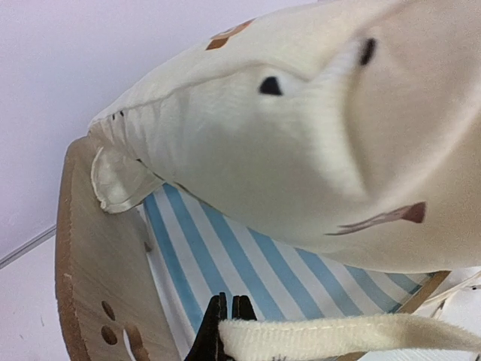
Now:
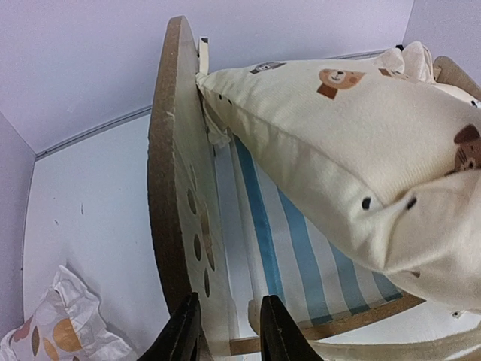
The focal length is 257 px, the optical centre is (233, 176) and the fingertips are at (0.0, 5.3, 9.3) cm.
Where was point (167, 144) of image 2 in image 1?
[69, 304]
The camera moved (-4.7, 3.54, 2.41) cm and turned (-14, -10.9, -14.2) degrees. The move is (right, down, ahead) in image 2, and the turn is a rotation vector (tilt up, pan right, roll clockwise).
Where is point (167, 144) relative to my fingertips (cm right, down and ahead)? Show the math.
In image 1: (69, 304)
Lens distortion: too large to triangulate
Depth by eye ≈ 11.3 cm
Right of the camera = (x − centre x) × depth / focal length = (167 − 233) × 11.3 / 257 = -2.9 cm
Down from the camera = (y − centre y) × depth / focal length = (144 − 176) × 11.3 / 257 = -1.4 cm
Offset = (right, down, depth) − fingertips = (-2.9, -1.4, 11.3) − (0.0, 5.3, 9.3) = (-2.9, -6.7, 2.0) cm
Would the fingertips close on that exact spot? no
